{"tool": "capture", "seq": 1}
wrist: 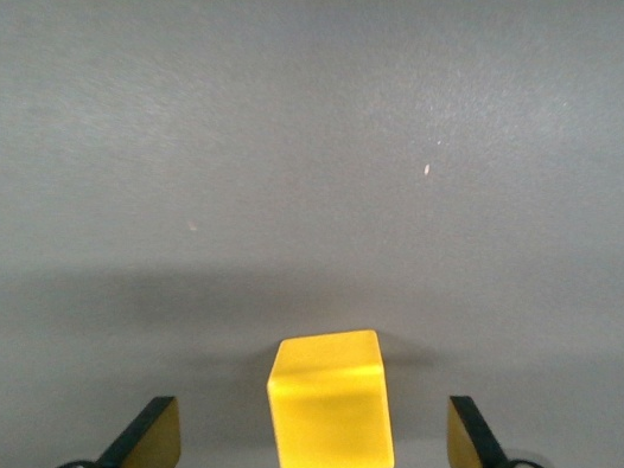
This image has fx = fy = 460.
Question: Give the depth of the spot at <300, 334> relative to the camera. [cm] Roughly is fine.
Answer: 24 cm

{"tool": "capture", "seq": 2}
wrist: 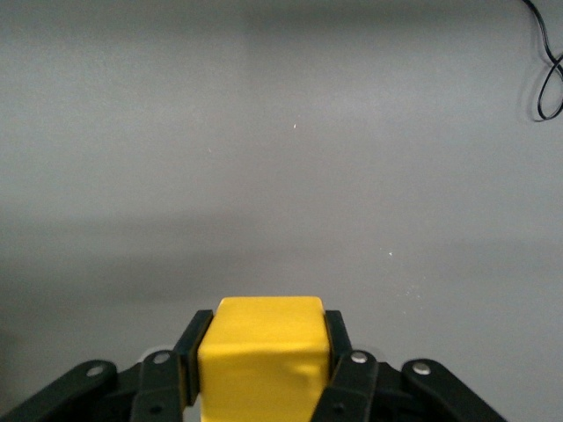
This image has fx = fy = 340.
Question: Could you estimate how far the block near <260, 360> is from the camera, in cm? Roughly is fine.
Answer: 12 cm

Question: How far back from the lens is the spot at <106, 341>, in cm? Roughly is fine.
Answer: 55 cm

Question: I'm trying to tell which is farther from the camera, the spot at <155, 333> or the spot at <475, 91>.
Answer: the spot at <155, 333>

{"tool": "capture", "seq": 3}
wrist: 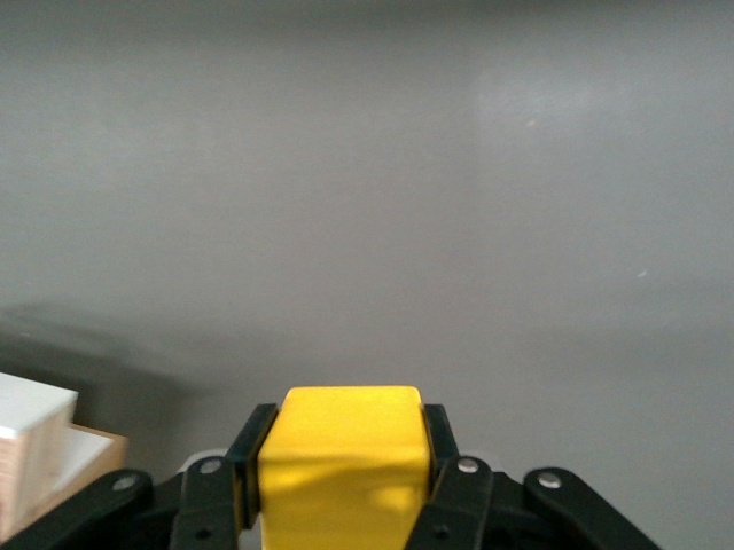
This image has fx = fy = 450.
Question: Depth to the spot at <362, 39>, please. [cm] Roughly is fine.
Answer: 49 cm

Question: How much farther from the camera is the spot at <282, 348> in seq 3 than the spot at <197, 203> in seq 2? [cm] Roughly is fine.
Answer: 7 cm

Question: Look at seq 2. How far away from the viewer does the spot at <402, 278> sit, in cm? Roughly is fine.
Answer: 52 cm

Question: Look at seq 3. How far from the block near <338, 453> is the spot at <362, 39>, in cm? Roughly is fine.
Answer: 49 cm

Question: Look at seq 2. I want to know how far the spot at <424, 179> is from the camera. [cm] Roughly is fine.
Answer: 48 cm

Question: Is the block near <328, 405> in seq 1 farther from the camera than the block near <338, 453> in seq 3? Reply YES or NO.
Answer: YES

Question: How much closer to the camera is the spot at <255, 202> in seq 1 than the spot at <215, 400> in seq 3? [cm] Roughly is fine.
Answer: 34 cm

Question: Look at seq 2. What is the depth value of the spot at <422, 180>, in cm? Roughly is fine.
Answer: 48 cm

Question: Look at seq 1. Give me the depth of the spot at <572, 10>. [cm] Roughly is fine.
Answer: 22 cm

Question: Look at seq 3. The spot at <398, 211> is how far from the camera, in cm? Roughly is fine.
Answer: 53 cm

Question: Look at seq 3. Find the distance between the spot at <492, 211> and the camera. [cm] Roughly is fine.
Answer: 53 cm

